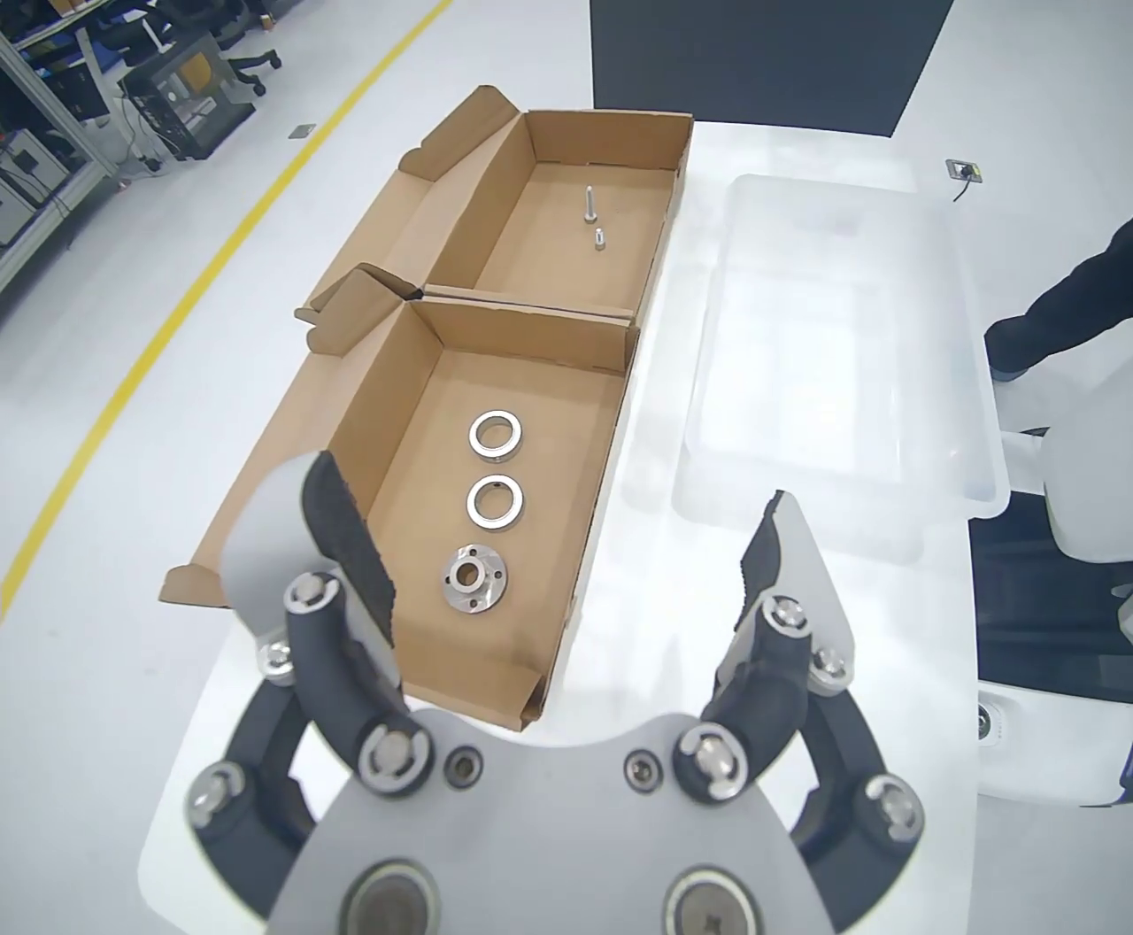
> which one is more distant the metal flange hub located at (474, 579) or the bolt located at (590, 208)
The bolt
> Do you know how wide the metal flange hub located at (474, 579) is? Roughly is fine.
5 cm
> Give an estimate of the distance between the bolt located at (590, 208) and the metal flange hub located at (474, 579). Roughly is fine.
45 cm
